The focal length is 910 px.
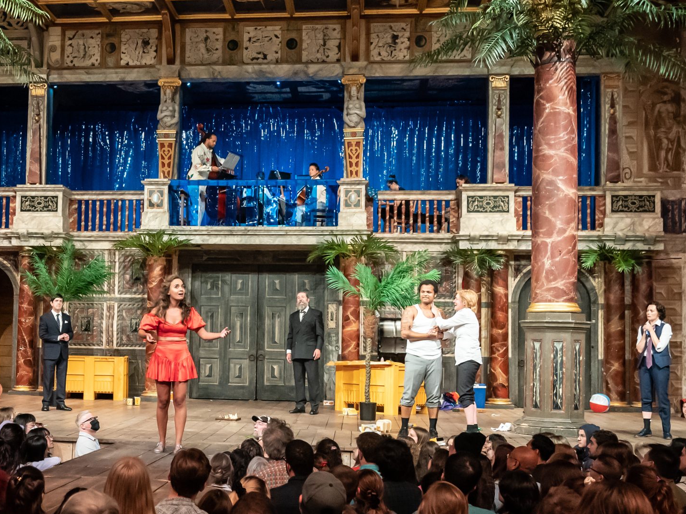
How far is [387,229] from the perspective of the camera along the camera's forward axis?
16430 millimetres

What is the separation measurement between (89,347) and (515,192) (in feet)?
26.3

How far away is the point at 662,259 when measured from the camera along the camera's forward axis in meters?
16.2

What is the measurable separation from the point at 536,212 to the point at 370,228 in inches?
239

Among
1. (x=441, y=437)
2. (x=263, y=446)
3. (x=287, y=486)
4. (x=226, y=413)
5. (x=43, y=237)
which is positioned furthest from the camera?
(x=43, y=237)

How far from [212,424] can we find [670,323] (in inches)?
342

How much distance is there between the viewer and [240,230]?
15.7 metres

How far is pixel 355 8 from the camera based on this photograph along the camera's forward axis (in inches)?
637

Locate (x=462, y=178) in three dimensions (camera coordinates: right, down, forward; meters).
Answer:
(2.11, -1.39, 16.55)

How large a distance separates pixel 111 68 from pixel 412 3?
5.65 metres

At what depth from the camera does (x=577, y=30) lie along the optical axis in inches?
390

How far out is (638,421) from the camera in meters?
13.1

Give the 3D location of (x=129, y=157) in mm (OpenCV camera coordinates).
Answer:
(-4551, -2132, 19202)

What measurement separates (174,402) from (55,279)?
8.30 metres

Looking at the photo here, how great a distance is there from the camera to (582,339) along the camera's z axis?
32.6ft

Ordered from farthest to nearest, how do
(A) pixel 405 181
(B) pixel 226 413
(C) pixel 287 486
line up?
(A) pixel 405 181
(B) pixel 226 413
(C) pixel 287 486

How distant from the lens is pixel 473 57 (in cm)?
1634

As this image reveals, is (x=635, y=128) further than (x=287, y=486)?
Yes

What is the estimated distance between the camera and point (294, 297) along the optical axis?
16.4 metres

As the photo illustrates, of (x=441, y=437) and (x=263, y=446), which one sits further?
(x=441, y=437)

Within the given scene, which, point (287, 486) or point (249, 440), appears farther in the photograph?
point (249, 440)

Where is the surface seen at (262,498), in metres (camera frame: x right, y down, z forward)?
(-0.25, 0.75, 2.83)

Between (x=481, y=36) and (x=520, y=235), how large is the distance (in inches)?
236
